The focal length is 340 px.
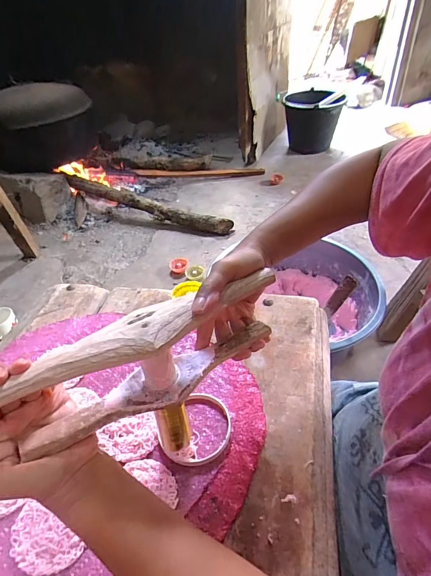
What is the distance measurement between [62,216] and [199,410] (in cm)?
133.5

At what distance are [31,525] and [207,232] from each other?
1.085 metres

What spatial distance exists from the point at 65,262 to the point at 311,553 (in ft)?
3.965

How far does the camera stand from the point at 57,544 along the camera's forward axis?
1.074ft

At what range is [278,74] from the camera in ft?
5.728

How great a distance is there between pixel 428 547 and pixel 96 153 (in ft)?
5.946

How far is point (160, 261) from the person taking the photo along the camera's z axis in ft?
3.990

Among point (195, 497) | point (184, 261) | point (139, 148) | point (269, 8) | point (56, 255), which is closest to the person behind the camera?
point (195, 497)

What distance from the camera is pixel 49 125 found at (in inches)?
54.52

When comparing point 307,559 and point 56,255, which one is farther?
point 56,255

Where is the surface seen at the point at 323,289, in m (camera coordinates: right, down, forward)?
(0.312, 0.004, 0.970)

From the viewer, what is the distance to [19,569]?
31.9cm

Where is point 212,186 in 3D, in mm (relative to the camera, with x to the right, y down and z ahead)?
(-13, -488, 1620)

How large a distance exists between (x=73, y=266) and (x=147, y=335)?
3.512ft

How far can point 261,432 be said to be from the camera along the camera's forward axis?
0.410 m

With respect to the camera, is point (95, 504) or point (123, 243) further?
point (123, 243)

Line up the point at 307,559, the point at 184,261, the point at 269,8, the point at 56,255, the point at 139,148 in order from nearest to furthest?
the point at 307,559 < the point at 184,261 < the point at 56,255 < the point at 269,8 < the point at 139,148

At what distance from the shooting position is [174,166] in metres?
1.656

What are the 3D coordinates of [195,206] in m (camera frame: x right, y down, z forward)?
(-0.089, -0.361, 1.492)

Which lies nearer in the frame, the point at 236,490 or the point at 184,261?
the point at 236,490

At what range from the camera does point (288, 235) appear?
0.404m

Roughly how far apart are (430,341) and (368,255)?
927 mm

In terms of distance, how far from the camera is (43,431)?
0.301 metres
